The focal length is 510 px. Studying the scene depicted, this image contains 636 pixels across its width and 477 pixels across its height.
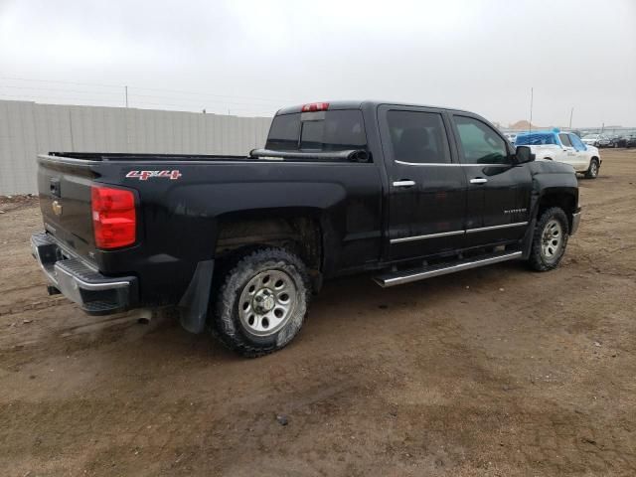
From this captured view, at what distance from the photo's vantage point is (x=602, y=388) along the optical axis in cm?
348

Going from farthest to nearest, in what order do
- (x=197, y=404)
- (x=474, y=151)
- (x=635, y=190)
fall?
(x=635, y=190) > (x=474, y=151) > (x=197, y=404)

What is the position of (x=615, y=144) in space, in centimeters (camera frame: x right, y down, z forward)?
(2838, -895, 4847)

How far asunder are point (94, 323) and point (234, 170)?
7.03ft

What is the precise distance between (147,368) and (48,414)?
29.7 inches

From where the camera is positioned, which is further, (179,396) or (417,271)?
(417,271)

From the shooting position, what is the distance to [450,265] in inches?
199

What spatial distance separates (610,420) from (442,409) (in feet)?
3.26

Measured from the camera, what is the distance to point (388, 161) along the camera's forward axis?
444 centimetres

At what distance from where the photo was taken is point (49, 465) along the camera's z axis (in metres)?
2.69

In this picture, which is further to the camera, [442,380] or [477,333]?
[477,333]

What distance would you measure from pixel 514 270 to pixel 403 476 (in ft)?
14.6

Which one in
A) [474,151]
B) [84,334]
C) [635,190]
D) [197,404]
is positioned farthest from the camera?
[635,190]

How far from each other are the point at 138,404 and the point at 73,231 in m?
1.31

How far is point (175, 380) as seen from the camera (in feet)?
11.9

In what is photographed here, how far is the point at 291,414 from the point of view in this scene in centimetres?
315

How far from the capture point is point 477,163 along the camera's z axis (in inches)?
207

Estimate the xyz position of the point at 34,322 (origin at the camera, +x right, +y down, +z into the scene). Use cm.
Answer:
(-255, 75, 457)

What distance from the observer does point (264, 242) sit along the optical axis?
4047 mm

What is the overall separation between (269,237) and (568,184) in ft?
13.9

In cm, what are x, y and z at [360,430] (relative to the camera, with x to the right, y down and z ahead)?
(25, 113, 298)

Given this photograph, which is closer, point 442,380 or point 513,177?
point 442,380

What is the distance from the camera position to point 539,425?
9.91ft
